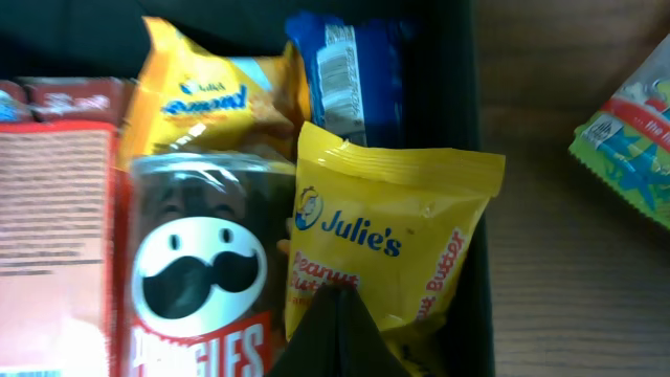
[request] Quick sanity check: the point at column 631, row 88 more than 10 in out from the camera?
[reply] No.
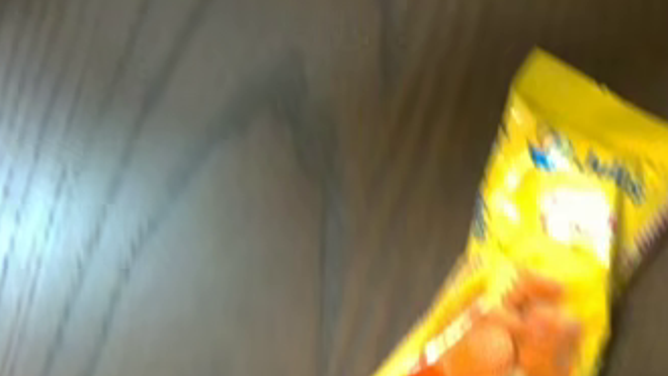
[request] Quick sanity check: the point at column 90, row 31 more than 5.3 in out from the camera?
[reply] Yes.
